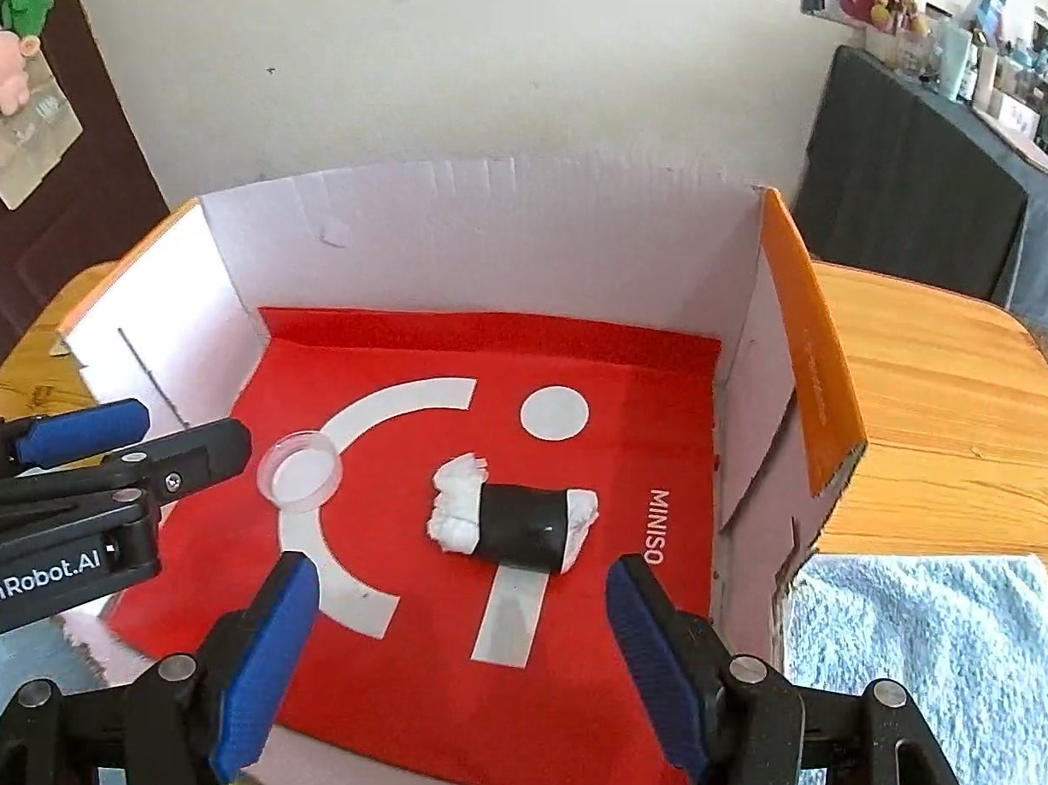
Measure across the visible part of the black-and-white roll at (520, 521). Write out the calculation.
Real size ≈ 6.1 cm
Edge pixels: (436, 495), (583, 541)
Size in pixels = √((583 - 436)² + (541 - 495)²) = 154 px
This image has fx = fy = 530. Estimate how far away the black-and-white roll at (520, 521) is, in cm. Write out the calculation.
Depth = focal length · real size / size in pixels = 530 · 6.1 / 154 = 21.0 cm
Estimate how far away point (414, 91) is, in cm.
104.4
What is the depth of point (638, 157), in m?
1.066
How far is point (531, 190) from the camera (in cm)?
20.5
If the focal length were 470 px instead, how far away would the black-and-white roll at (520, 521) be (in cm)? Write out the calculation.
Depth = focal length · real size / size in pixels = 470 · 6.1 / 154 = 18.6 cm
